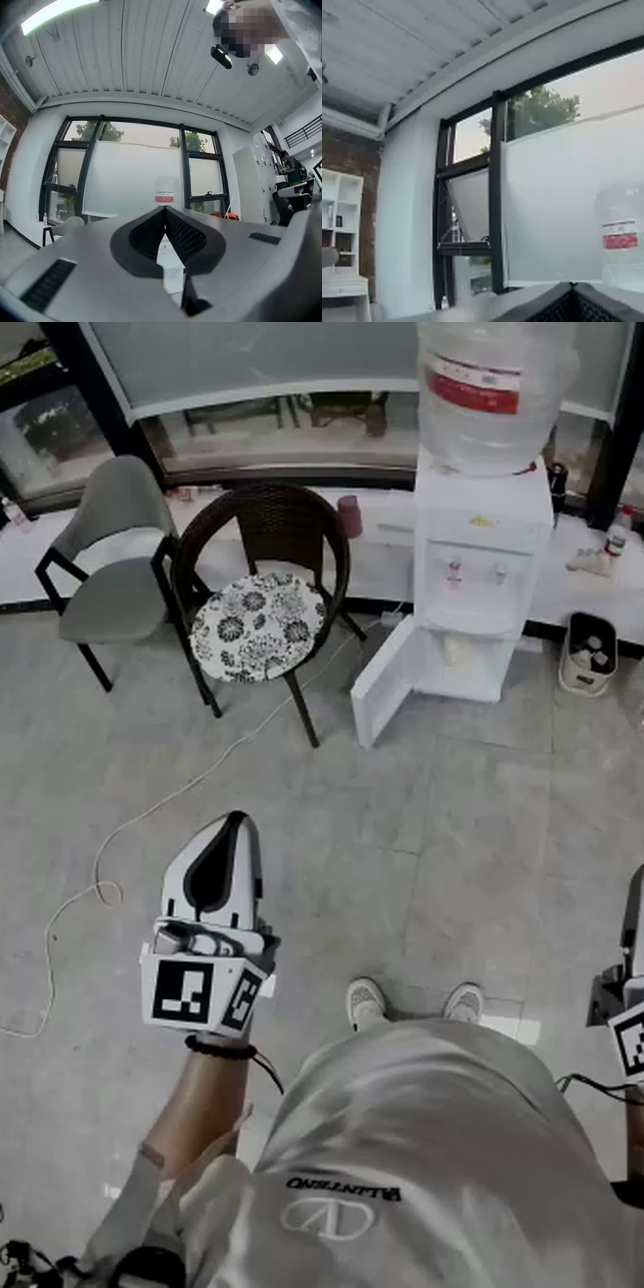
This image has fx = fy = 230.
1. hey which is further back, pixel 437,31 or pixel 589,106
pixel 437,31
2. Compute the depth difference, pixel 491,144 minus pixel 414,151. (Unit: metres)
about -0.53 m
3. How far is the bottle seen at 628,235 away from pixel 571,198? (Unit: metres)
about 0.89 m
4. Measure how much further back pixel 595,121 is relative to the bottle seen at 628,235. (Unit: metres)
about 0.88 m
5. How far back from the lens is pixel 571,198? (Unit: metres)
about 1.58 m
